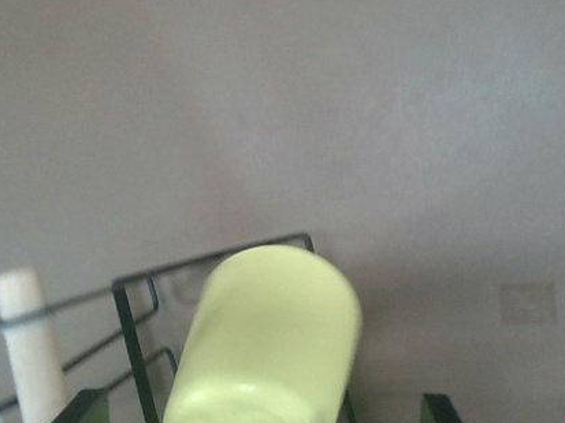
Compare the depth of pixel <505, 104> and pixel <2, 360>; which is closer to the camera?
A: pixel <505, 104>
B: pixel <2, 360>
A

